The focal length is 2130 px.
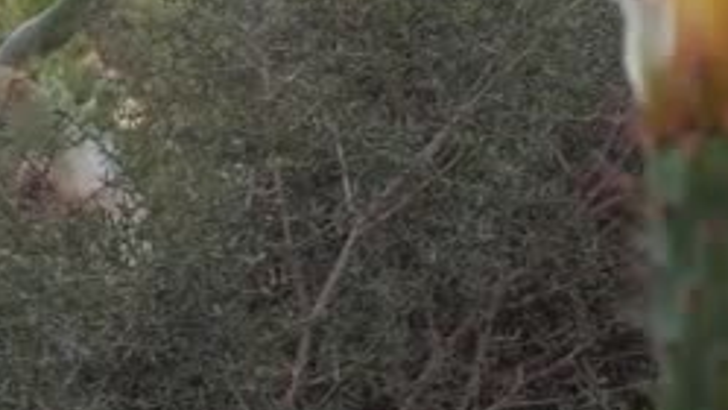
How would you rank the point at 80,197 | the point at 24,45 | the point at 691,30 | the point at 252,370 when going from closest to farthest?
the point at 691,30 → the point at 252,370 → the point at 80,197 → the point at 24,45

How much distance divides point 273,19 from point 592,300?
2.21ft

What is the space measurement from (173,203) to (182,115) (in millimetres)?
214

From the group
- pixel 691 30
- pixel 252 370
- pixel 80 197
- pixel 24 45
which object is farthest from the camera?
pixel 24 45

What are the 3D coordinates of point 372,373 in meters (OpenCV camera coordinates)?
(0.01, 0.24, 3.04)

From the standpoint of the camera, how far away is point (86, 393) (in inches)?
123

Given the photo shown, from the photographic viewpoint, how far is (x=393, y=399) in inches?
124

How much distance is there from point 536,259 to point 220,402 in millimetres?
504

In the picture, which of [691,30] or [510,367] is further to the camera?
[510,367]

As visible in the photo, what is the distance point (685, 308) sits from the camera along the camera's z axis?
1.21m

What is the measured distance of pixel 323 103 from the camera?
325 centimetres

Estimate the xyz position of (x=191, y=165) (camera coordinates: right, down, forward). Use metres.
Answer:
(-0.27, -0.06, 3.34)

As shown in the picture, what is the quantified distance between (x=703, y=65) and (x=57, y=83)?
12.6ft

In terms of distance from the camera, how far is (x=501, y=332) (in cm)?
319

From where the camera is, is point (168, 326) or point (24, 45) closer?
point (168, 326)

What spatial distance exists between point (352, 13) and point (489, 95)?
0.38 meters

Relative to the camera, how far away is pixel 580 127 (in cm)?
329

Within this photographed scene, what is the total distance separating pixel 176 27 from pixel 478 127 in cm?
55

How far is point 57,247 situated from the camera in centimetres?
338

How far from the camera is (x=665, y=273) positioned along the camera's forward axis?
122 cm

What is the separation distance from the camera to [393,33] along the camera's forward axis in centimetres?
349

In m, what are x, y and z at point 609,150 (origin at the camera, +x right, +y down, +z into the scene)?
(0.38, -0.08, 3.26)

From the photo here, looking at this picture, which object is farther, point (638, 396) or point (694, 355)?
point (638, 396)
